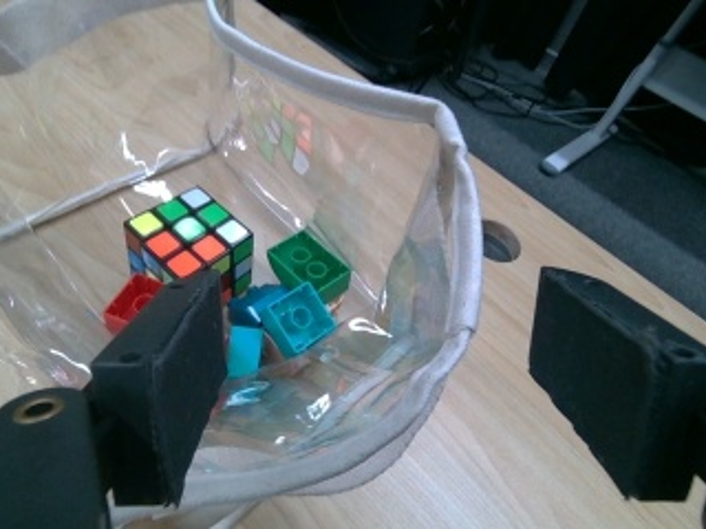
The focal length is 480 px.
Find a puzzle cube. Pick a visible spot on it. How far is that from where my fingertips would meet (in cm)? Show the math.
Where the fingertips would meet: pixel (374, 301), depth: about 11.2 cm
Puzzle cube: pixel (186, 236), depth: about 28.1 cm
Ahead = object depth - fingertip depth = 28.1 - 11.2 = 16.9 cm
Right of the fingertips: about -9.7 cm
Down from the fingertips: about -2.5 cm
Straight-line distance = sqrt(ahead^2 + right^2 + down^2) = sqrt(16.9^2 + (-9.7)^2 + (-2.5)^2) = 19.6 cm
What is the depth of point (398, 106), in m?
0.159
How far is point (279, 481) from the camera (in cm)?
10.6
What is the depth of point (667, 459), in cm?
6.8
